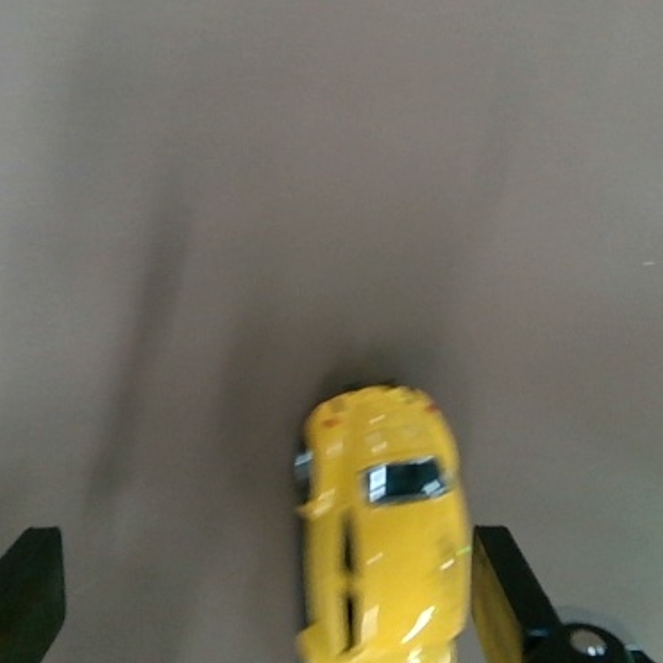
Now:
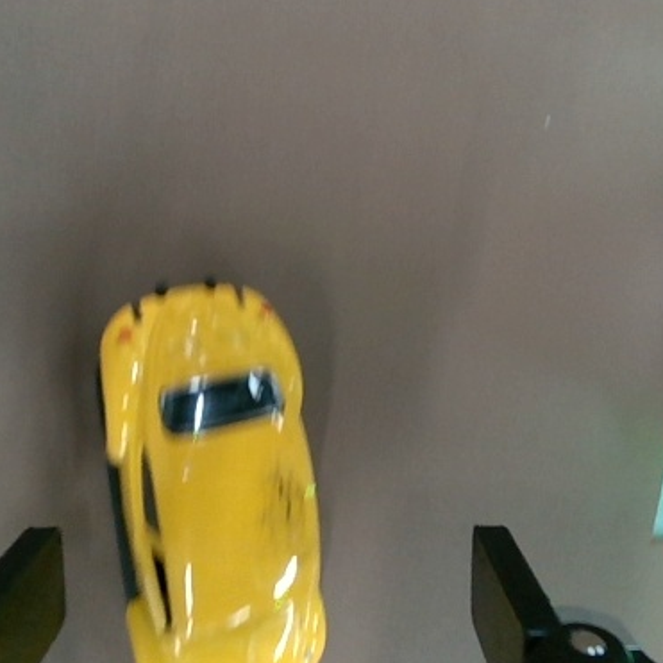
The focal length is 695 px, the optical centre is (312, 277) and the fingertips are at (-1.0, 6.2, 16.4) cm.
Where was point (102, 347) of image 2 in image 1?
[308, 428]
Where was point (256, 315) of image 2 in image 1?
[427, 412]
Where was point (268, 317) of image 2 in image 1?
[436, 414]
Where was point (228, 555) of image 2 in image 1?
[404, 597]
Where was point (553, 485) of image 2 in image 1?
[632, 564]
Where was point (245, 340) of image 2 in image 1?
[420, 431]
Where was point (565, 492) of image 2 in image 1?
[642, 571]
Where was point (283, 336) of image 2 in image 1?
[446, 431]
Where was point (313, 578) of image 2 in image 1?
[463, 621]
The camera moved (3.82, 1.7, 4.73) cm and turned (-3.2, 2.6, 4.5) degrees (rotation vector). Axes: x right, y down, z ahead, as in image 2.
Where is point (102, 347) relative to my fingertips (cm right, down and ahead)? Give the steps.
Match in image 1: (308, 428)
Lens distortion: small
With the camera's turn undone = (308, 428) rotated by (3.2, -2.6, -4.5) degrees = (287, 389)
Parallax in x = 287 - 102 = 185 px
Pixels from centre = 287 - 312 = -25 px
Depth = (focal length × move right - pixels from centre × move ahead) / parallax = (695 × 3.82 - (-25) × 4.73) / 185 = (2654.9 - (-118.25)) / 185 = 2773.15 / 185 = 15.0 cm
Right of the camera = (x - centre x) × depth / focal length = (102 - 312) × 15.0 / 695 = -4.5 cm
Down from the camera = (y - centre y) × depth / focal length = (347 - 277) × 15.0 / 695 = 1.5 cm
From the fingertips = (right, down, depth) - fingertips = (-4.5, 1.5, 15.0) - (-1.0, 6.2, 16.4) = (-3.5, -4.7, -1.4) cm
If I closed now, would that point be between the fingertips? no
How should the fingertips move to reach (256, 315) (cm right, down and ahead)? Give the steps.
Match in image 1: (427, 412)
Lens distortion: small
With the camera's turn undone = (427, 412) rotated by (3.2, -2.6, -4.5) degrees = (403, 363)
Parallax in x = 403 - 256 = 147 px
Pixels from centre = 403 - 312 = 91 px
Depth = (focal length × move right - pixels from centre × move ahead) / parallax = (695 × 3.82 - 91 × 4.73) / 147 = (2654.9 - 430.43) / 147 = 2224.47 / 147 = 15.1 cm
Right of the camera = (x - centre x) × depth / focal length = (256 - 312) × 15.1 / 695 = -1.2 cm
Down from the camera = (y - centre y) × depth / focal length = (315 - 277) × 15.1 / 695 = 0.8 cm
From the fingertips = (right, down, depth) - fingertips = (-1.2, 0.8, 15.1) - (-1.0, 6.2, 16.4) = (-0.2, -5.4, -1.3) cm
If I closed now, would that point be between the fingertips? no
